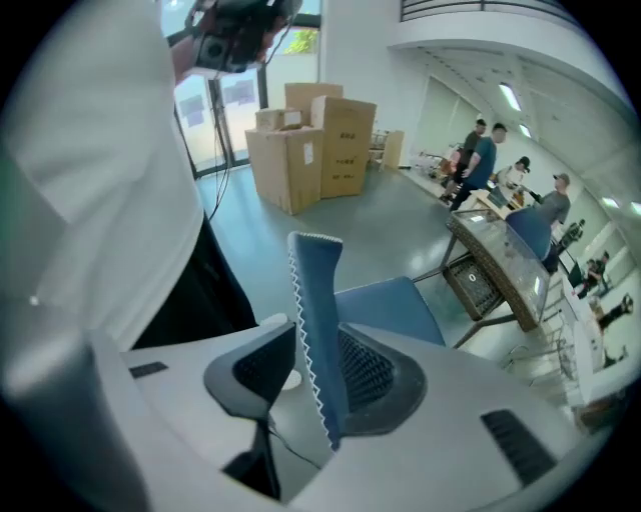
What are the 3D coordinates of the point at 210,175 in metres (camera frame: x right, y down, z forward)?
(-2.101, -1.518, 2.452)

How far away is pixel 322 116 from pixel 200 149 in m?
2.46

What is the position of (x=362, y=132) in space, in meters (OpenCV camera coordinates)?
(0.478, -1.275, 1.332)

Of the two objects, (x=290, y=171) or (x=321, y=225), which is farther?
(x=321, y=225)

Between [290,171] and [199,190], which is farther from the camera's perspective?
[199,190]

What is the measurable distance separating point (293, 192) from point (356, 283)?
102.8cm

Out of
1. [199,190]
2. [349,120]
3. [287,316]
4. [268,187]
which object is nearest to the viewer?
[287,316]

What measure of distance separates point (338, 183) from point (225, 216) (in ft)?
4.58

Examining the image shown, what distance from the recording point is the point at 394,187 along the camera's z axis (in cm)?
218.8

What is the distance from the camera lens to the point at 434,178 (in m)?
3.40

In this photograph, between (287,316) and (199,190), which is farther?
(199,190)

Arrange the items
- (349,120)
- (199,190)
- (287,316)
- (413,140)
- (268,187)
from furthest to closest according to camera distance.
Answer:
(413,140) > (199,190) > (268,187) > (349,120) > (287,316)

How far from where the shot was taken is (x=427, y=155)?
340.1 centimetres

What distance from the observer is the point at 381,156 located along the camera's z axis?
2808 millimetres

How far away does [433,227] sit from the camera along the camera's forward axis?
1.61m

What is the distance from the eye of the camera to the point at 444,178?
3163 mm

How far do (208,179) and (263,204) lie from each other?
1.69 metres

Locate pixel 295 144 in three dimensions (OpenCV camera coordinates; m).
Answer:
(-0.178, -0.907, 1.115)

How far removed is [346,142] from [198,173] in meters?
2.84

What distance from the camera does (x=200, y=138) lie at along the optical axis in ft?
6.34

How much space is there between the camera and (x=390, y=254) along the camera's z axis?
1.31 meters

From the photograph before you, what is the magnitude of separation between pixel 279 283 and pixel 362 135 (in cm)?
169.1

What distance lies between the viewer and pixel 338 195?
186.0 cm
